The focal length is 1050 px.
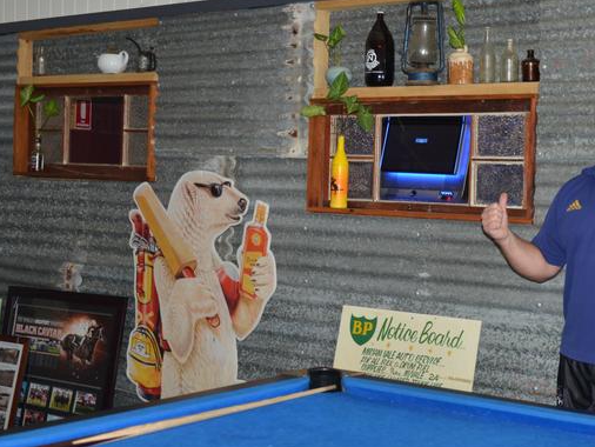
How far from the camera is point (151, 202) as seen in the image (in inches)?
239

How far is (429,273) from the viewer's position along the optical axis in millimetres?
4978

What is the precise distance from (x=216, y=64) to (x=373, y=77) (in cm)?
102

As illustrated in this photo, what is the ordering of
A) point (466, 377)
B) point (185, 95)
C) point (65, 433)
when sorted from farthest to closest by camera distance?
point (185, 95) > point (466, 377) > point (65, 433)

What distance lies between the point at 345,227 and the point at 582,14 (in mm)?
1559

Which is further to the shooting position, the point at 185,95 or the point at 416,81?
the point at 185,95

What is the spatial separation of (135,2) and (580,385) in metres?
3.57

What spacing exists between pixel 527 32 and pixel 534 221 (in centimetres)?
89

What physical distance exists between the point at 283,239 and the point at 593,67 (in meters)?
1.84

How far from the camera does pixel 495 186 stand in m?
4.92

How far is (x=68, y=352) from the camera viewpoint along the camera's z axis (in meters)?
6.25

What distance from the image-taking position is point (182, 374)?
587cm

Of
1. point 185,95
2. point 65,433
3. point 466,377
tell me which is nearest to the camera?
point 65,433

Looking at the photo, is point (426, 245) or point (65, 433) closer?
point (65, 433)

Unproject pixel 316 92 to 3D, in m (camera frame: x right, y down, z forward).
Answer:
(0.10, -0.67, 5.41)

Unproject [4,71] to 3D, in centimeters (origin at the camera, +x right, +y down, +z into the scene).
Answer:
(-194, -101, 696)

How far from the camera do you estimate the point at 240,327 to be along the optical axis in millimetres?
5653

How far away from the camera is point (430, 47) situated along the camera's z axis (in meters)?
5.04

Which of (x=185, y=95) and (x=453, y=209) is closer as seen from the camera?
(x=453, y=209)

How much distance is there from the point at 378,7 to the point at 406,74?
15.7 inches

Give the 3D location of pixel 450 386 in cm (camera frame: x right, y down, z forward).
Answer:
(71, 75, 484)

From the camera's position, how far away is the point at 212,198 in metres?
5.78

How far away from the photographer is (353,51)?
5413mm
